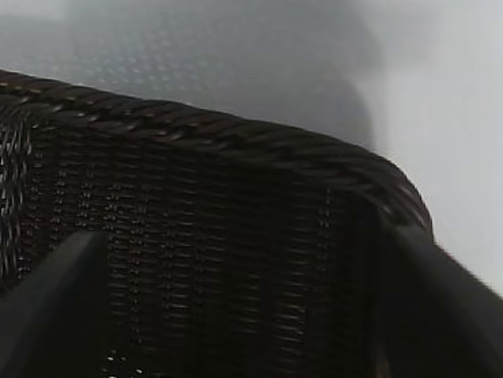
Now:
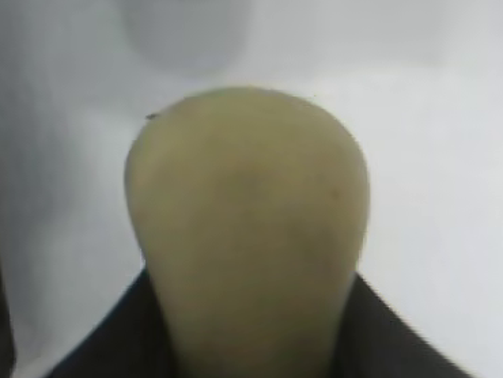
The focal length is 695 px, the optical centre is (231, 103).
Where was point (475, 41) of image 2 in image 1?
out of view
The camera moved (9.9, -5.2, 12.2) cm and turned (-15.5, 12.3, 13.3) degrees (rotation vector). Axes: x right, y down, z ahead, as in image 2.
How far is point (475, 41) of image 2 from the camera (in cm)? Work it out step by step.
Match in image 1: out of view, so can't triangulate
Depth ≈ 18.1 cm
